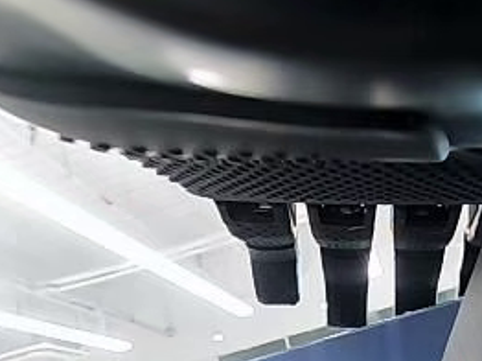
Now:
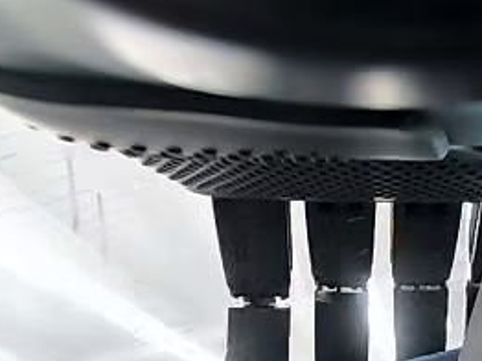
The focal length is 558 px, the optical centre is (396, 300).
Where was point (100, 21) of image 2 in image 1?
on the gripper
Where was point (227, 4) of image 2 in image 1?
on the gripper
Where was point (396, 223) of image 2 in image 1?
on the gripper
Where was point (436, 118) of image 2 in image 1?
on the gripper
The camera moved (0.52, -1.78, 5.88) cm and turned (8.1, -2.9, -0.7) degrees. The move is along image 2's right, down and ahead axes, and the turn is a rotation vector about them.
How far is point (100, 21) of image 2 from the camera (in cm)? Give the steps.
Same point in image 1: it moves with the camera, so can't triangulate
Estimated depth ≈ 5.4 cm
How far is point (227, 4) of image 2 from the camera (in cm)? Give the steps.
Same point in image 1: it moves with the camera, so can't triangulate
Estimated depth ≈ 5.3 cm
